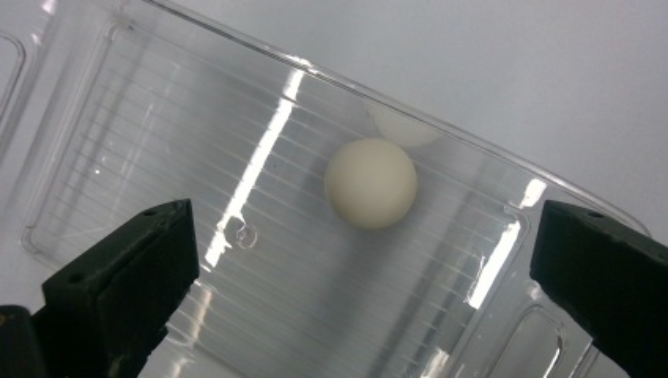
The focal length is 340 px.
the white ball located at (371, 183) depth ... 14 centimetres
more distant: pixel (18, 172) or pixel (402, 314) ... pixel (18, 172)
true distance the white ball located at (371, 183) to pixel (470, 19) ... 10 centimetres
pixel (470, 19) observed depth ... 17 centimetres
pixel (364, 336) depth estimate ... 18 centimetres
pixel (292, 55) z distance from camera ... 18 centimetres
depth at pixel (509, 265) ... 17 centimetres
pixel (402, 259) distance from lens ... 18 centimetres
